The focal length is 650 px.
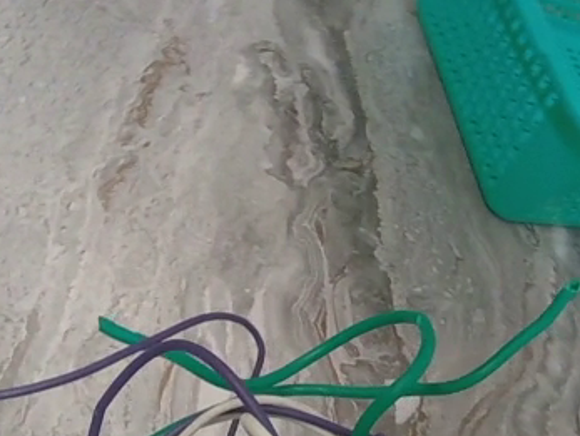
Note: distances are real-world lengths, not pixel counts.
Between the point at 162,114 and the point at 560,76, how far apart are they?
0.194 m

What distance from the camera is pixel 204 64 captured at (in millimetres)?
371

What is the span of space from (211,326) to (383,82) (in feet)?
0.715

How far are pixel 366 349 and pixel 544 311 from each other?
0.127 meters

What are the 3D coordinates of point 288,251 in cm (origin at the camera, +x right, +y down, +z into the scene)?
(-0.1, 1.7, 32.3)

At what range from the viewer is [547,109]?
1.065 ft

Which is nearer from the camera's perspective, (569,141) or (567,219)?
(569,141)

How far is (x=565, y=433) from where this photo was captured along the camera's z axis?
12.96 inches

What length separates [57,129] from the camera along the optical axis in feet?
1.015

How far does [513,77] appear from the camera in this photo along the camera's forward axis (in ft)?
1.157

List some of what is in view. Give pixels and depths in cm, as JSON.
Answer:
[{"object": "teal perforated plastic basket", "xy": [550, 161], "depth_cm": 33.6}]

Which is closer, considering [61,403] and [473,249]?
[61,403]

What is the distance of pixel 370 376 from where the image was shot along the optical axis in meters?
0.302

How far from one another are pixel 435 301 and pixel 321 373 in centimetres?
8.5

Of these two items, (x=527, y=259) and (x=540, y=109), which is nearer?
(x=540, y=109)

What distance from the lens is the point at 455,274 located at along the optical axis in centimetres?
35.9

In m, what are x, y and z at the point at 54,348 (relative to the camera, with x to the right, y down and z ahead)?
(-0.092, 0.051, 0.252)

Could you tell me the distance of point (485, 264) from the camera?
373mm
